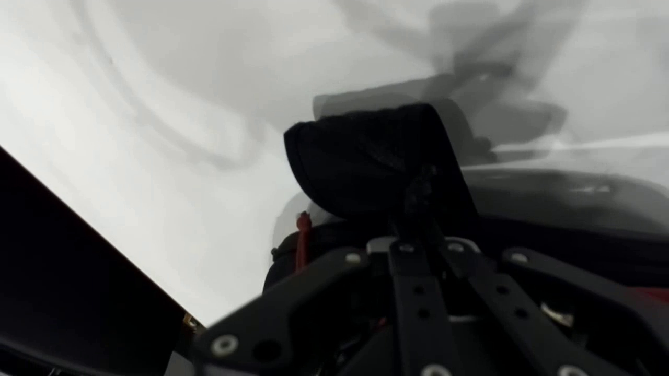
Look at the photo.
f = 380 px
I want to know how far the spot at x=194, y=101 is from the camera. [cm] 22.1
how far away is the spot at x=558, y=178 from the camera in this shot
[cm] 19.8
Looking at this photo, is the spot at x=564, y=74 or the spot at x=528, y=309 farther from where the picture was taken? spot at x=564, y=74
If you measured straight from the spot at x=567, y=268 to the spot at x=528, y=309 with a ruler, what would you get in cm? 3.5
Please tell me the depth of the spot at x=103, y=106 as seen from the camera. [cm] 24.3
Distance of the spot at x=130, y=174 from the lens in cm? 28.9
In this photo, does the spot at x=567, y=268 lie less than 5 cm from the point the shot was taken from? No.
